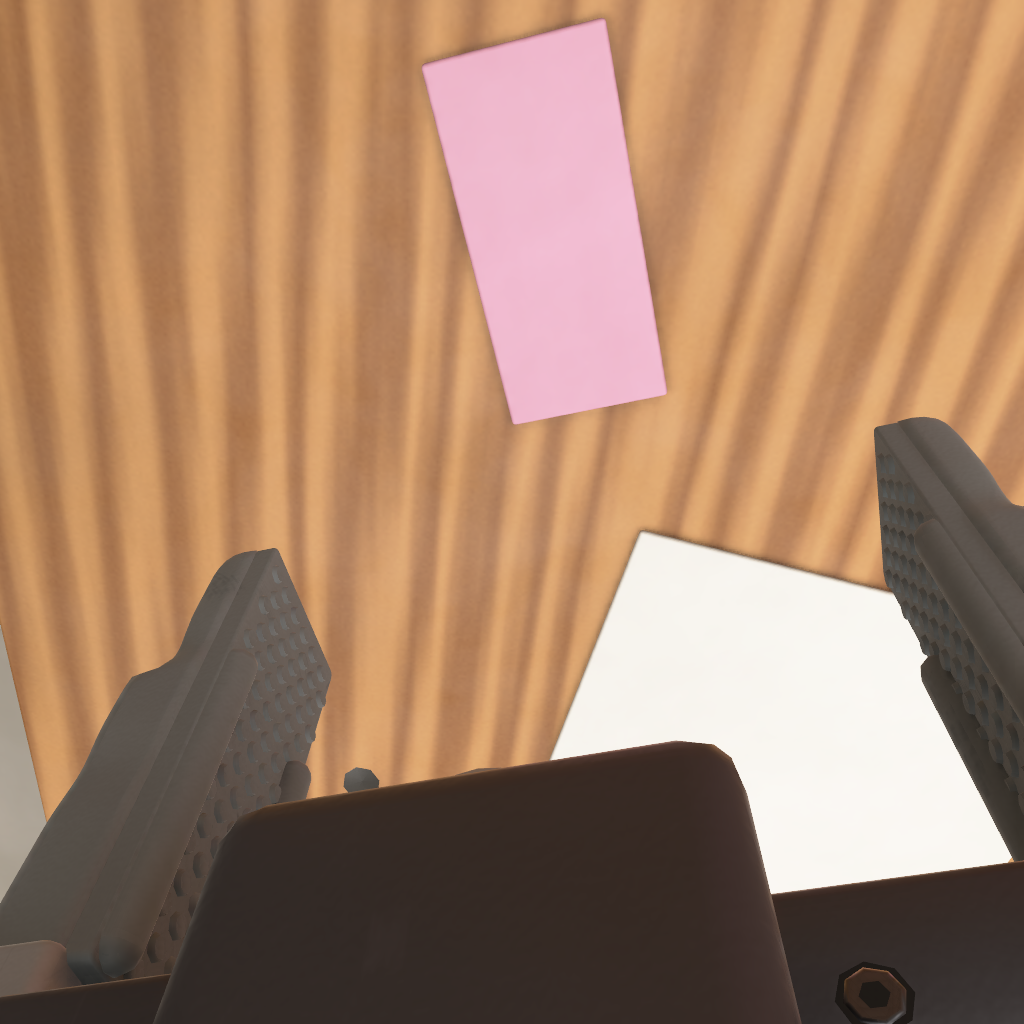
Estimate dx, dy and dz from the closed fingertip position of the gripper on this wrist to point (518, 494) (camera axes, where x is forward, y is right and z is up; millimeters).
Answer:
(230, -8, 15)

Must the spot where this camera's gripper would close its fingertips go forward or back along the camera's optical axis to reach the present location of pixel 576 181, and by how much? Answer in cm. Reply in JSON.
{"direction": "forward", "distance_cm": 16.5}

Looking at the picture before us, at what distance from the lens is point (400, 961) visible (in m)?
0.046

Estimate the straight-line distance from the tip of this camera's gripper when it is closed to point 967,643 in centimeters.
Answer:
6.1

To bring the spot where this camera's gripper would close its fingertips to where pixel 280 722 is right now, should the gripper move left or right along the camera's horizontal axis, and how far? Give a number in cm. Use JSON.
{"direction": "left", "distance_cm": 4.6}

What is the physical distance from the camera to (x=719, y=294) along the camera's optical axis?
0.344 metres

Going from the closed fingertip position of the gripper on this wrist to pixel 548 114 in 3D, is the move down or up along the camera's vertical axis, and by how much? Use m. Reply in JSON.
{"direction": "up", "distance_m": 0.137}

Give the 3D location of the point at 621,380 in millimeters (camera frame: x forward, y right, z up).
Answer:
(359, 41, 49)

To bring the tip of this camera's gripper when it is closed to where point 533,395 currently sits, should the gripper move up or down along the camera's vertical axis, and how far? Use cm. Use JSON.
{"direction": "up", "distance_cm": 5.2}

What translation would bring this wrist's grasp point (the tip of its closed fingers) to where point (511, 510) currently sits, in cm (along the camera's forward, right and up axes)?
(23.4, -1.1, 0.9)

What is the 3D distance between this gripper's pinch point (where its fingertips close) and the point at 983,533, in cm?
6.3

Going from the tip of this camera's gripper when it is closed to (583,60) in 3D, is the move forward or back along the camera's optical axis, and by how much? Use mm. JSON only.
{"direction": "forward", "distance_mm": 146}

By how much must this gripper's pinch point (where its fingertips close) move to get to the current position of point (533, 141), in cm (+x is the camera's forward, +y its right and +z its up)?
(15.9, -0.4, 13.0)

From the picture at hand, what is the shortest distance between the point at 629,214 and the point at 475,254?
0.180 feet

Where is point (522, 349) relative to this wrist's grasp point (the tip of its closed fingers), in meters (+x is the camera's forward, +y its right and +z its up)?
(0.196, -0.007, 0.068)

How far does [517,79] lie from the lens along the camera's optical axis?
308 millimetres

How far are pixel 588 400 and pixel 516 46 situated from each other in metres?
0.124

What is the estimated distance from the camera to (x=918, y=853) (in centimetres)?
48.1

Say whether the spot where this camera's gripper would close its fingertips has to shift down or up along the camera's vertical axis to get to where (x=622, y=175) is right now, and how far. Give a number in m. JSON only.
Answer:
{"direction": "up", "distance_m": 0.120}

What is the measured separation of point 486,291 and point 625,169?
63mm
